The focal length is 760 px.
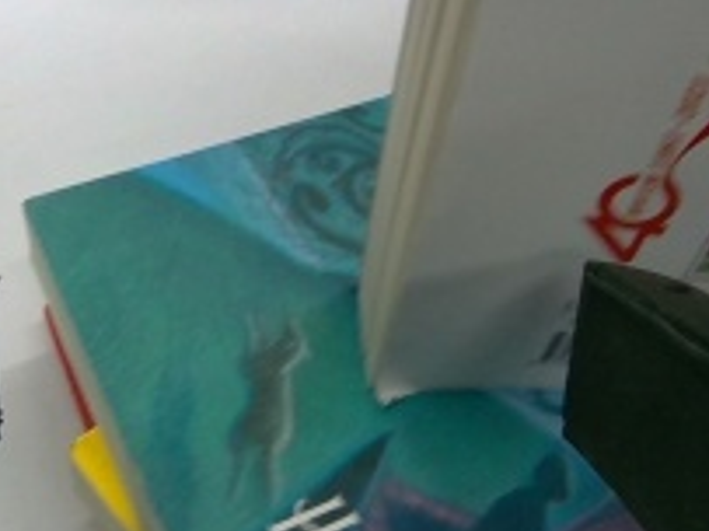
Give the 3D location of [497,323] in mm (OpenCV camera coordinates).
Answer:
(21, 9, 123)

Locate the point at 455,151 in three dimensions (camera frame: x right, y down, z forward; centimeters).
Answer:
(1.3, -1.5, 10.4)

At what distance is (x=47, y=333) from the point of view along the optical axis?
0.177 metres

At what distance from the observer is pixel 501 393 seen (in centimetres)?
13.3

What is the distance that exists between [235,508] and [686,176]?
0.256ft

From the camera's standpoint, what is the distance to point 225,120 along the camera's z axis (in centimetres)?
24.3

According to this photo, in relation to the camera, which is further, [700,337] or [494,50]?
[494,50]

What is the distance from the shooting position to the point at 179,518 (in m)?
0.108

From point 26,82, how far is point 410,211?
7.28 inches

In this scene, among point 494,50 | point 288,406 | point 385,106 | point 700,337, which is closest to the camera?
point 700,337

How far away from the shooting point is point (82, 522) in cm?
14.8

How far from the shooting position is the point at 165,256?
141 mm

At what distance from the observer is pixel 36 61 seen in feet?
0.821

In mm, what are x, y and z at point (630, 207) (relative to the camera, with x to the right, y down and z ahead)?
(38, -8, 114)

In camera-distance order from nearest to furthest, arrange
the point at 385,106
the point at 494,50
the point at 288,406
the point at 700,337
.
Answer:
the point at 700,337, the point at 494,50, the point at 288,406, the point at 385,106

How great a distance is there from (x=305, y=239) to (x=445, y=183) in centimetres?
4.8

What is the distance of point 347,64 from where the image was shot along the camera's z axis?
275 millimetres

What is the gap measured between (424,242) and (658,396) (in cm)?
4.2

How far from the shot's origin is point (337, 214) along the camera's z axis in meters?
0.155

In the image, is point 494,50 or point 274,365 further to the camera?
point 274,365

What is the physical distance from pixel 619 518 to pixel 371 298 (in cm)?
4.9
